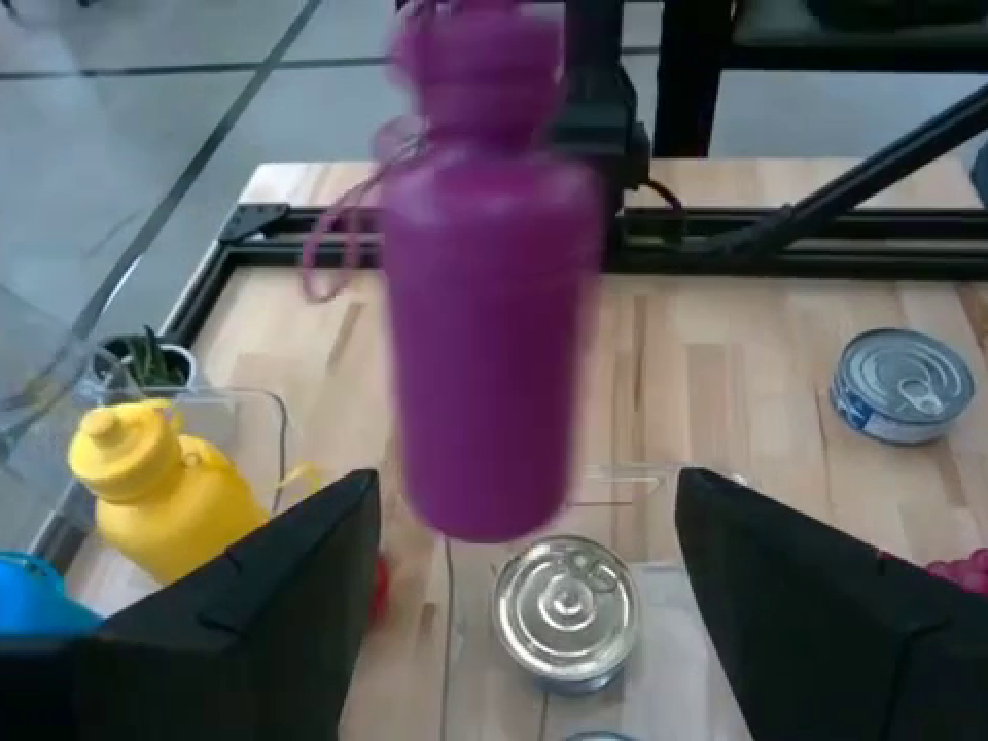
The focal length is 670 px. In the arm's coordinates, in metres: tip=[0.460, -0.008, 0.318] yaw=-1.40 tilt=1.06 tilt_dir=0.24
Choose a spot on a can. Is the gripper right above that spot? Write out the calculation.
Can: at (565, 608)
Spot straight below the gripper: below the picture
Offset right in the picture ≈ 0.008 m
Offset up in the picture ≈ 0.091 m
Picture right, in the arm's axes = (cos(yaw), sin(yaw)) = (cos(-1.40), sin(-1.40)) = (0.170, -0.985)
Picture up, in the arm's axes = (-sin(yaw), cos(yaw)) = (0.985, 0.170)
Move = offset right × picture right + offset up × picture up = 0.008 × (0.170, -0.985) + 0.091 × (0.985, 0.170) = (0.091, 0.008) m
New position = tip + move = (0.460, -0.008) + (0.091, 0.008) = (0.551, 0.000) m
Distance to move = √(0.091² + 0.008²) = 0.091 m
Lined up (within 0.02 m)? 0.091 ≥ 0.02, so no
